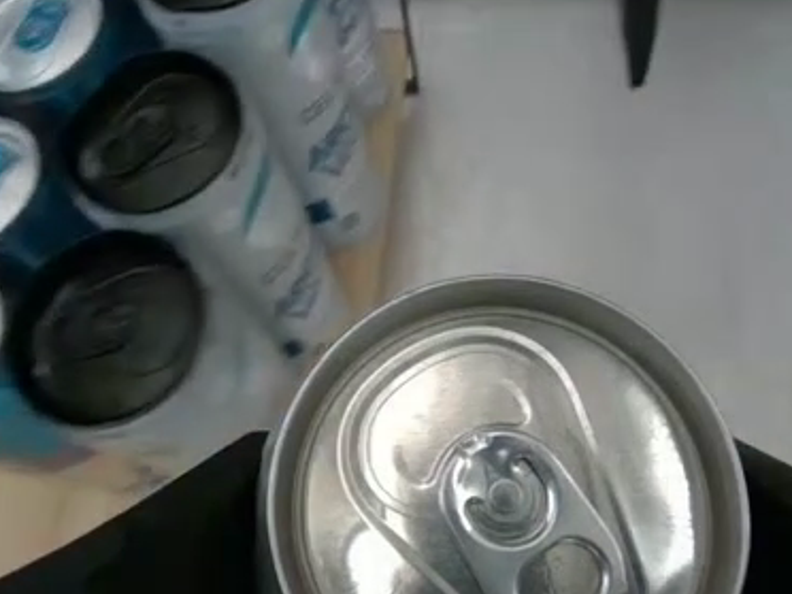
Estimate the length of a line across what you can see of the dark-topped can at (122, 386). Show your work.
Real span ≈ 4.8 cm
Edge pixels: (75, 440), (208, 290)
Span in the image = √((208 − 75)² + (440 − 290)²) = 200 px
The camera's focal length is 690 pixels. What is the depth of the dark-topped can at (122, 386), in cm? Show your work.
Depth = focal length × real span ÷ span in the image = 690 × 4.8 ÷ 200 = 16.6 cm
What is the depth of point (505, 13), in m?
0.44
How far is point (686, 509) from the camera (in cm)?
8.4
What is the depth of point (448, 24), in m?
0.44
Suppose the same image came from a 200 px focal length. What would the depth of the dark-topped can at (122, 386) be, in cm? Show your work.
Depth = focal length × real span ÷ span in the image = 200 × 4.8 ÷ 200 = 4.8 cm
